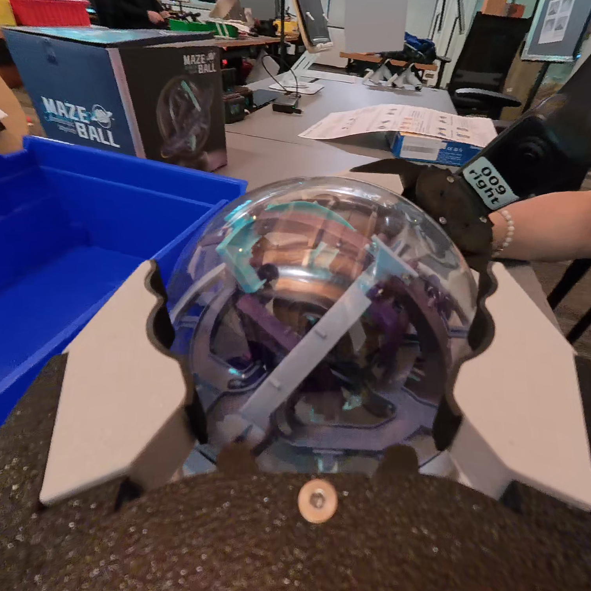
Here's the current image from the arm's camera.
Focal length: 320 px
The grey worktop seen at [289, 151] closer than pixel [589, 340]?
Options: No | Yes
Yes

Tell me which of the blue bin seen at [45, 253] and pixel [450, 256] is more distant from the lens.
Options: the blue bin seen at [45, 253] | pixel [450, 256]
the blue bin seen at [45, 253]

Tell me the distance from the viewpoint to pixel [389, 278].
Options: 11 cm | 8 cm | 5 cm
11 cm

Guess how far the printed instruction sheet seen at [400, 122] is from the lens.
Options: 120 cm | 38 cm | 68 cm
68 cm

Which is nearer to us in this shot, pixel [582, 484] or pixel [336, 315]?
Options: pixel [582, 484] | pixel [336, 315]
pixel [582, 484]

depth from camera for pixel [24, 264]
Options: 50 cm | 31 cm | 19 cm | 12 cm
31 cm

In this photo, does pixel [137, 67] lie less than 20 cm from the point the shot was taken from?
Options: Yes | No
No

